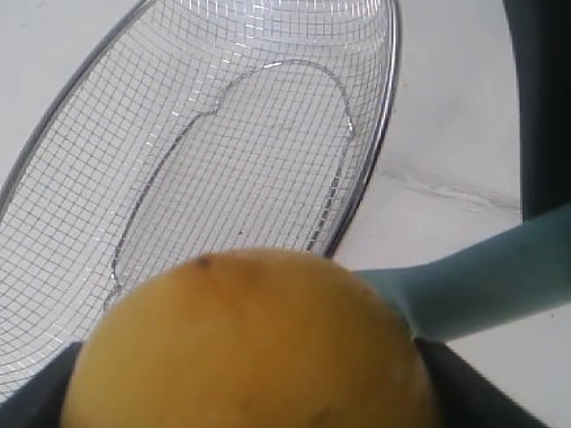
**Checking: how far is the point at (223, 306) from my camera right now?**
approximately 87 mm

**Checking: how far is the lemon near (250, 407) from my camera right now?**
approximately 81 mm

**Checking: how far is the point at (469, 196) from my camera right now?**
approximately 320 mm

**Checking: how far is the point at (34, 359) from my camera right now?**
approximately 336 mm

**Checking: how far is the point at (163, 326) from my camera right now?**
approximately 88 mm

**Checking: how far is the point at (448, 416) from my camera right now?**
approximately 100 mm

